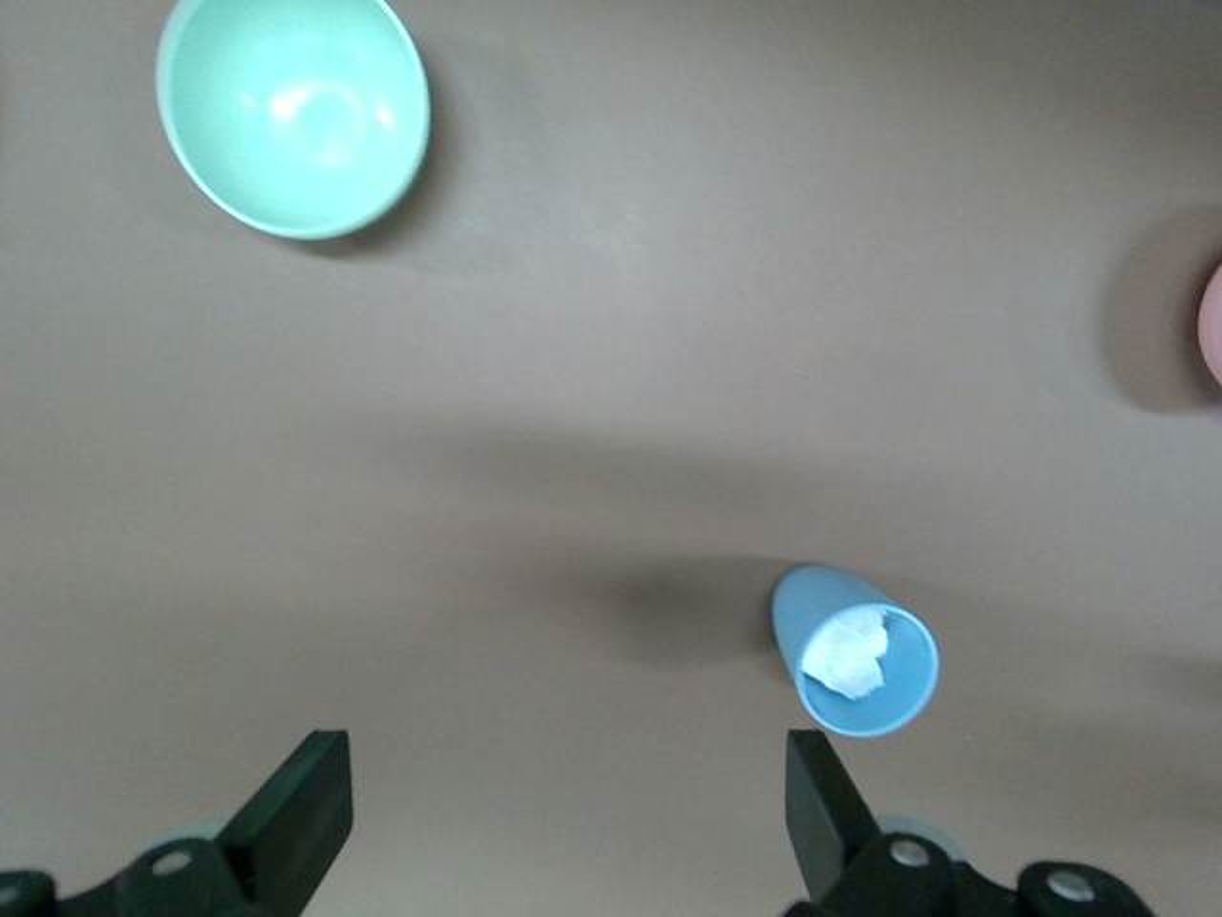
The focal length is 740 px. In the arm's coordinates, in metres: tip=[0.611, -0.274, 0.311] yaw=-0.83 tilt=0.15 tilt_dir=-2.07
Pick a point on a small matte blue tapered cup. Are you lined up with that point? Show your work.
Small matte blue tapered cup: pixel (812, 593)
Where the gripper would land: (575, 451)
Offset right in the image ≈ 0.140 m
Offset up in the image ≈ -0.082 m
Image right, in the arm's axes = (cos(yaw), sin(yaw)) = (cos(-0.83), sin(-0.83)) = (0.675, -0.738)
Image up, in the arm's axes = (-sin(yaw), cos(yaw)) = (0.738, 0.675)
Move = offset right × image right + offset up × image up = 0.140 × (0.675, -0.738) + (-0.082) × (0.738, 0.675) = (0.034, -0.159) m
Target = tip + move = (0.611, -0.274) + (0.034, -0.159) = (0.645, -0.433) m
Distance to move = √(0.034² + (-0.159)²) = 0.163 m
Lined up (within 0.02 m)? 0.163 ≥ 0.02, so no
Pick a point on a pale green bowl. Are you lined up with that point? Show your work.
Pale green bowl: pixel (291, 100)
Where the gripper would land: (575, 451)
Offset right in the image ≈ -0.154 m
Offset up in the image ≈ 0.210 m
Image right, in the arm's axes = (cos(yaw), sin(yaw)) = (cos(-0.83), sin(-0.83)) = (0.675, -0.738)
Image up, in the arm's axes = (-sin(yaw), cos(yaw)) = (0.738, 0.675)
Move = offset right × image right + offset up × image up = -0.154 × (0.675, -0.738) + 0.210 × (0.738, 0.675) = (0.051, 0.255) m
Target = tip + move = (0.611, -0.274) + (0.051, 0.255) = (0.662, -0.019) m
Distance to move = √(0.051² + 0.255²) = 0.260 m
Lined up (within 0.02 m)? 0.260 ≥ 0.02, so no
